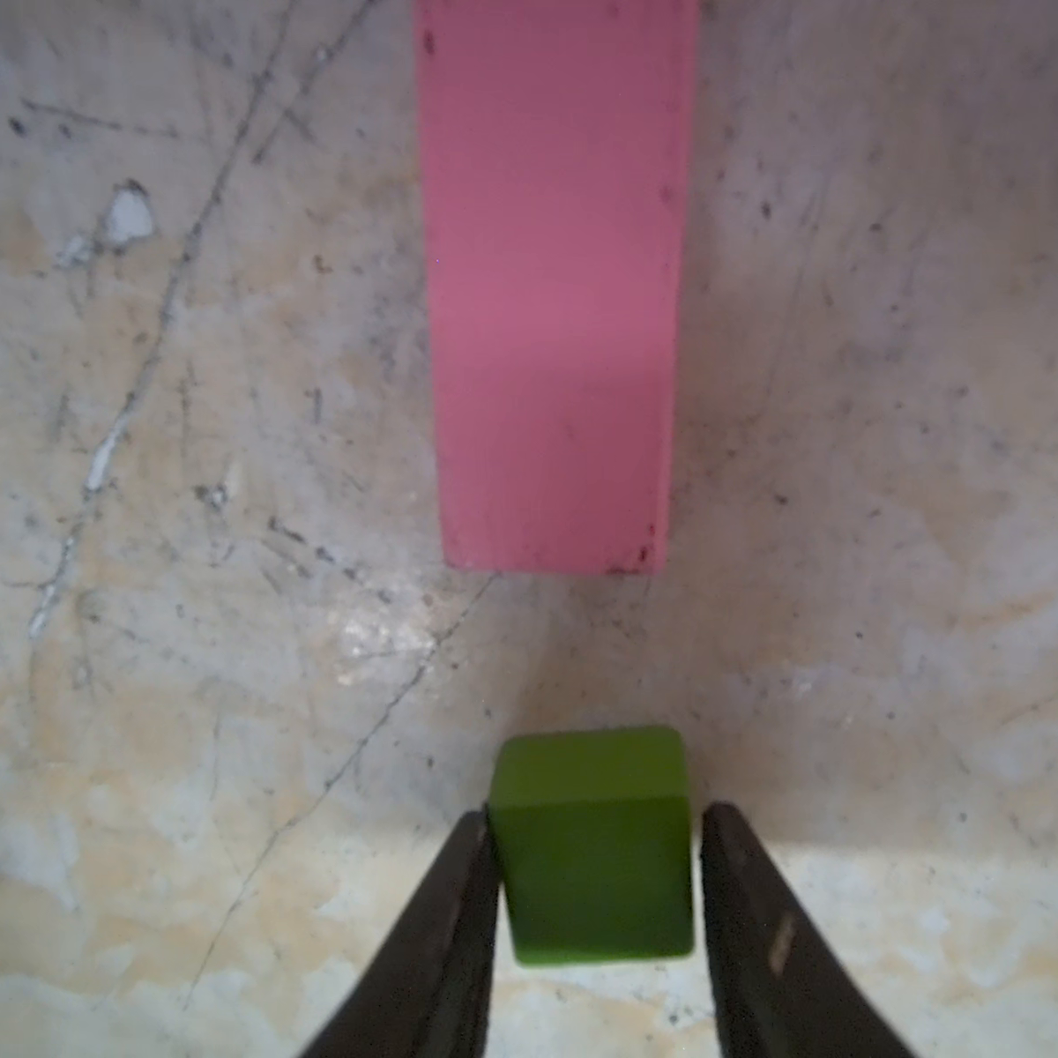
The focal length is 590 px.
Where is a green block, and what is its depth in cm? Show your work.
Location: (590, 813)
Edge pixels: (498, 854), (689, 839)
Span in pixels = √((689 - 498)² + (854 - 839)²) = 192 px
Physical span ≈ 2.8 cm
Depth = focal length × physical span / span in pixels = 590 × 2.8 / 192 = 8.6 cm
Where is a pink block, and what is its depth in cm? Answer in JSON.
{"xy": [525, 299], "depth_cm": 6.7}
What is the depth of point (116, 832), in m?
0.108
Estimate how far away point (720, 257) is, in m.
0.080
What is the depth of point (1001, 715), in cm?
9.8
